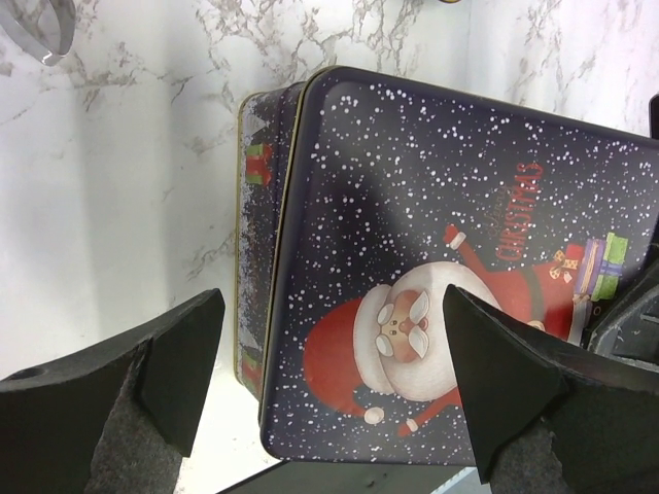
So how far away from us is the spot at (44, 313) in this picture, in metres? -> 0.174
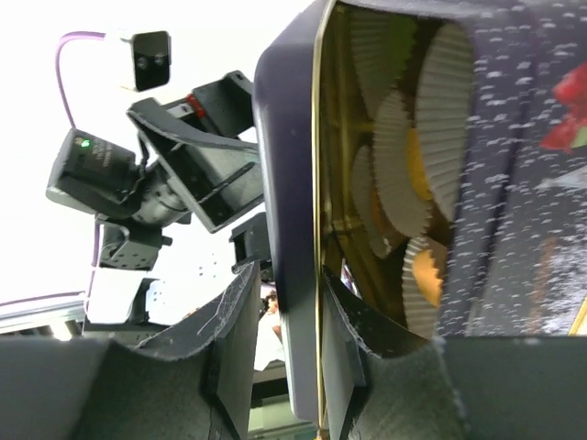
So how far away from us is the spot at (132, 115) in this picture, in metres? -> 0.231
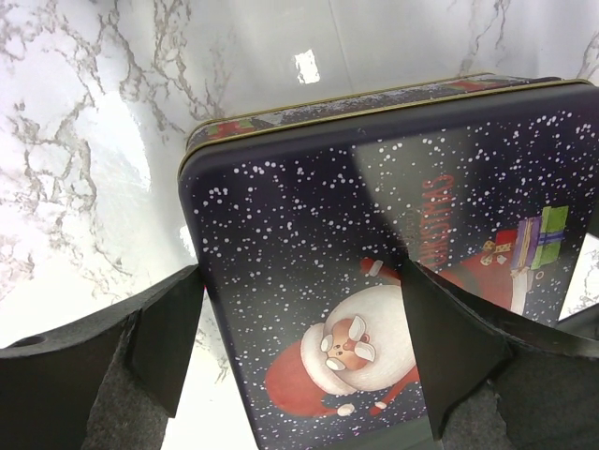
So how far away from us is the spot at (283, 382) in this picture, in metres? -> 0.167
